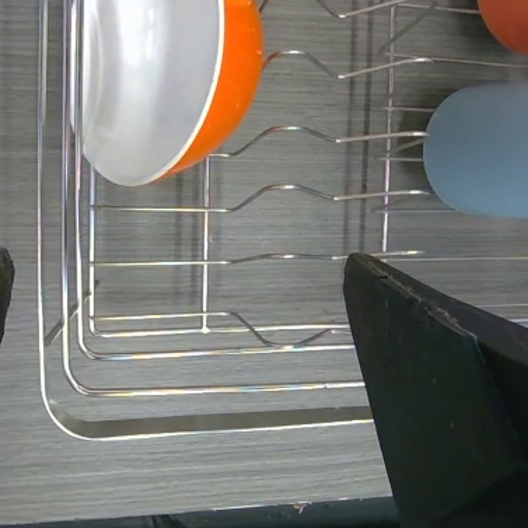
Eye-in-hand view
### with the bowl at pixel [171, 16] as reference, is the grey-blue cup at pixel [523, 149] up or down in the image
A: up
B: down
B: down

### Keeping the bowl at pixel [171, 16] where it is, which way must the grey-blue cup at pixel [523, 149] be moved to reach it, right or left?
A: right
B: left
B: left

